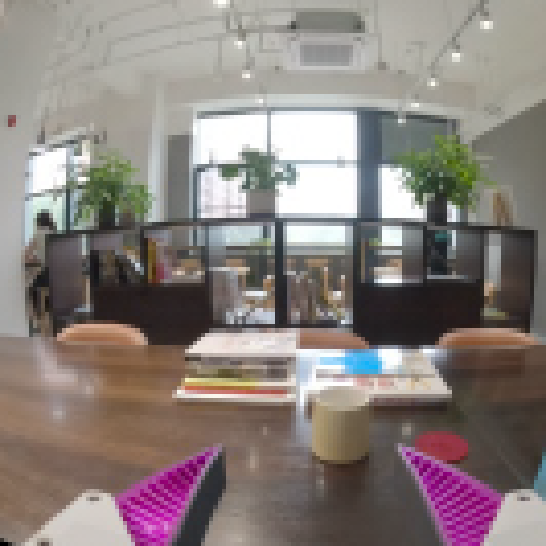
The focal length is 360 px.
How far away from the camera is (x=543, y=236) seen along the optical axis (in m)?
3.62

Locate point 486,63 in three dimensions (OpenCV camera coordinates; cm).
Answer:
(313.5, -337.0, 406.0)

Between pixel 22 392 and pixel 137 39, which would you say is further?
pixel 137 39

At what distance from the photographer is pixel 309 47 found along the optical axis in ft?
10.53

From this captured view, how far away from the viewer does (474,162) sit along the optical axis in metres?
1.80

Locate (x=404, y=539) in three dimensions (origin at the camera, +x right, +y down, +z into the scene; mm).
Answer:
(132, 275, 278)

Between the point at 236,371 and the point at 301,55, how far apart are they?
12.339 feet

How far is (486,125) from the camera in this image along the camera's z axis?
494.3cm

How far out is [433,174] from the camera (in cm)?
179.5

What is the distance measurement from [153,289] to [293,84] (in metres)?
5.18

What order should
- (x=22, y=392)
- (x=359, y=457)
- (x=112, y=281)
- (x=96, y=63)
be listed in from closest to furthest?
(x=359, y=457) < (x=22, y=392) < (x=112, y=281) < (x=96, y=63)

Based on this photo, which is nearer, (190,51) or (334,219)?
(334,219)

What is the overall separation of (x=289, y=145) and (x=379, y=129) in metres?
1.71

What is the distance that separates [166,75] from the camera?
5.59 meters

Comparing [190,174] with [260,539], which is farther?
[190,174]

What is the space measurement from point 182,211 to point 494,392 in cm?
654.8

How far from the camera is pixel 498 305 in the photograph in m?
2.16

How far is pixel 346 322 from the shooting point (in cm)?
186.0

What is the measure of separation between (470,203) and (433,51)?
13.210ft

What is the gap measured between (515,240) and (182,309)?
6.821ft

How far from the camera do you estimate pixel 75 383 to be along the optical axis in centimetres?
73.7

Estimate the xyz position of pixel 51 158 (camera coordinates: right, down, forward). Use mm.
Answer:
(-4559, -2457, 6005)

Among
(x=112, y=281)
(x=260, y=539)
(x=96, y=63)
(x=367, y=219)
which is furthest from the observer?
(x=96, y=63)
